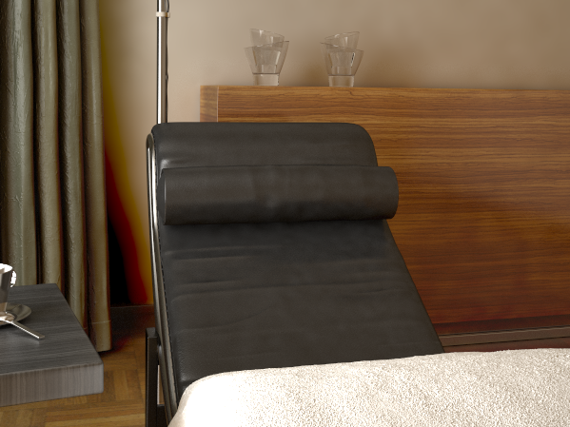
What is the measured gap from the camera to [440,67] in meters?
3.27

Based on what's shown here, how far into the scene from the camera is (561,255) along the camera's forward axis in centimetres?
301

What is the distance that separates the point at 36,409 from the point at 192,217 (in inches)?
33.8

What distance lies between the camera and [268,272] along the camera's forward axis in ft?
6.25

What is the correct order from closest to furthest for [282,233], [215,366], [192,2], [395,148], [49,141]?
[215,366], [282,233], [49,141], [395,148], [192,2]

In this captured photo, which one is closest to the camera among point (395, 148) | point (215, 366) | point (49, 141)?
point (215, 366)

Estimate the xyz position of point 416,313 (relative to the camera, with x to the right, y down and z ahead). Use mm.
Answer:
(287, 217, 1854)

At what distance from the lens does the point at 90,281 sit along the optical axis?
111 inches

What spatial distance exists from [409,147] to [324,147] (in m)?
0.75

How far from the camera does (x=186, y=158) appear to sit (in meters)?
2.04

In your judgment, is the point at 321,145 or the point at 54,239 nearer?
the point at 321,145

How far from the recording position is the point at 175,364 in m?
1.69

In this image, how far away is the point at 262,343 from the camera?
5.71ft

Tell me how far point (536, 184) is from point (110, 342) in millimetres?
1555

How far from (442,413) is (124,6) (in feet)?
7.50

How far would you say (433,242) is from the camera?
9.47 feet

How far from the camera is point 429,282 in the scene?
2.90 m

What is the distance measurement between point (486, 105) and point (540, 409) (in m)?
1.94

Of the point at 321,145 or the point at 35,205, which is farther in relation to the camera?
the point at 35,205

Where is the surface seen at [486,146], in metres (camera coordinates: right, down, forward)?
(0.70, -0.23, 2.88)

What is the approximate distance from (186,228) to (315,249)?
30 cm

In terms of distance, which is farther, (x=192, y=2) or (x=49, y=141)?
(x=192, y=2)

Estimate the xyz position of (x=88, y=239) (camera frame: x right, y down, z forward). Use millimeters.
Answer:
(-640, 80, 2798)
